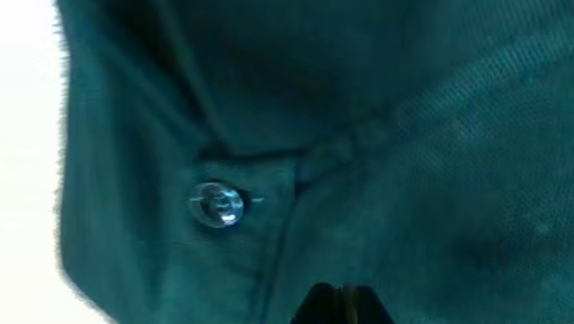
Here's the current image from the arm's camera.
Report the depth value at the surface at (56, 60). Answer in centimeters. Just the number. 22.5
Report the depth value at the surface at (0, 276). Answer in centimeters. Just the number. 31.2
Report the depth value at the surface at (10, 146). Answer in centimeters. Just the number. 26.8
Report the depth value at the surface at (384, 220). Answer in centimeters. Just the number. 13.4
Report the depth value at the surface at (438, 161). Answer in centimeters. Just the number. 12.2
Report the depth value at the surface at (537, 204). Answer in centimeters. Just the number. 11.1
